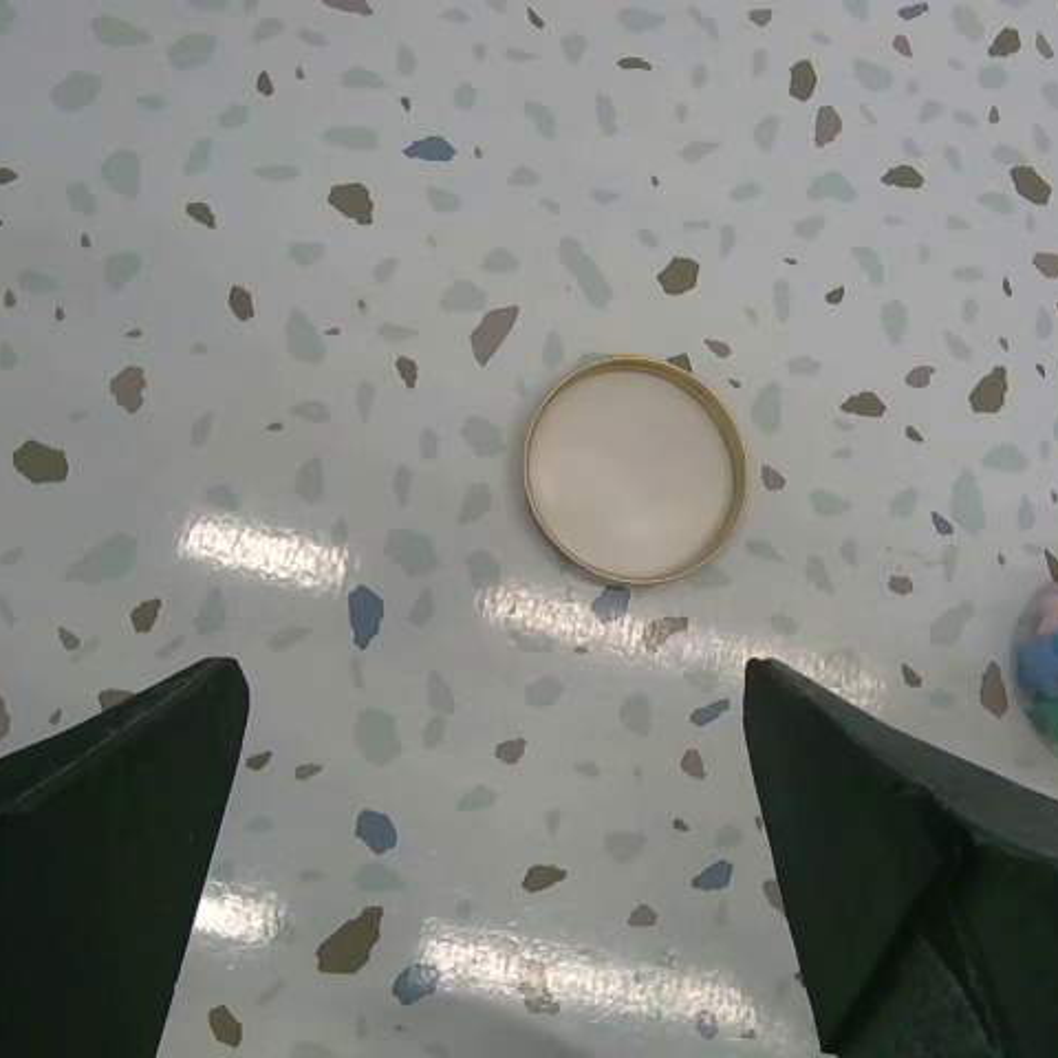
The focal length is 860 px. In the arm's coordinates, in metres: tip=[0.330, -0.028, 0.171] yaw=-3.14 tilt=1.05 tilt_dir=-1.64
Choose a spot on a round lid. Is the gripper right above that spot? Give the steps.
Round lid: at (635, 470)
Going straight down, the gripper lands at: (449, 695)
Offset right in the picture ≈ 0.068 m
Offset up in the picture ≈ 0.084 m
Picture right, in the arm's axes = (cos(yaw), sin(yaw)) = (cos(-3.14), sin(-3.14)) = (-1.000, -0.002)
Picture up, in the arm's axes = (-sin(yaw), cos(yaw)) = (0.002, -1.000)
Move = offset right × picture right + offset up × picture up = 0.068 × (-1.000, -0.002) + 0.084 × (0.002, -1.000) = (-0.068, -0.084) m
Target = tip + move = (0.330, -0.028) + (-0.068, -0.084) = (0.262, -0.112) m
Length of the move = √((-0.068)² + (-0.084)²) = 0.108 m
Lined up (within 0.02 m)? 0.108 ≥ 0.02, so no
